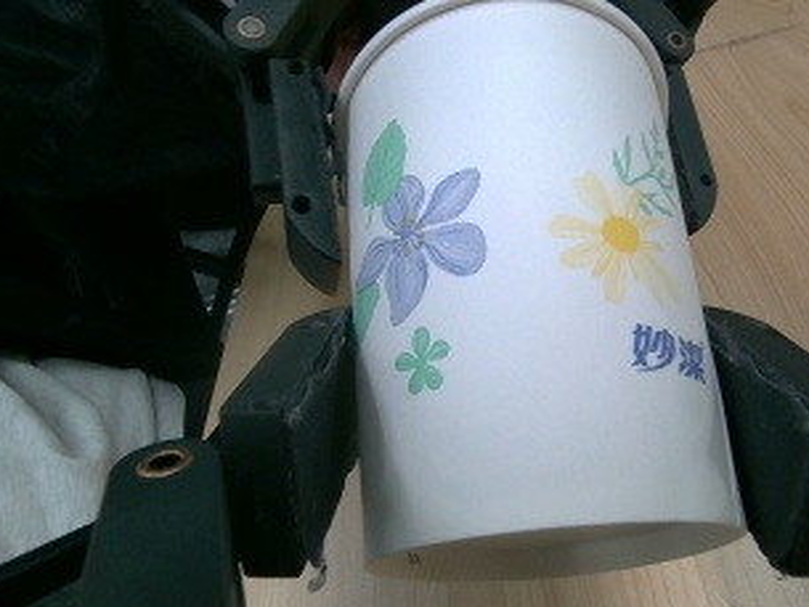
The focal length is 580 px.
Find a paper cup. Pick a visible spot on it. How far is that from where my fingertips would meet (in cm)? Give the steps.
Where the fingertips would meet: pixel (522, 351), depth ≈ 11.2 cm
Paper cup: pixel (545, 454), depth ≈ 6.8 cm
Forward = object depth - fingertip depth = 6.8 - 11.2 = -4.4 cm
Right of the fingertips ≈ -0.1 cm
Down from the fingertips ≈ 1.0 cm
Distance = √(forward² + right² + down²) = √((-4.4)² + (-0.1)² + 1.0²) = 4.5 cm
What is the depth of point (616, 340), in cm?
7.3
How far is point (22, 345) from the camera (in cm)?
32.6
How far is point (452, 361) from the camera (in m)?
0.074
